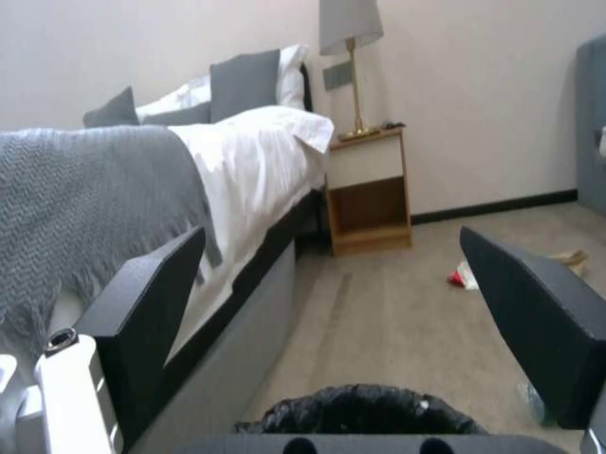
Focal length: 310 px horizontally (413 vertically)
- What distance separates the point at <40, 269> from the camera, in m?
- 0.31 m or so.
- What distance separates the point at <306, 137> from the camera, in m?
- 1.28 m or so.
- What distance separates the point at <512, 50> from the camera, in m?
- 1.51 m or so.
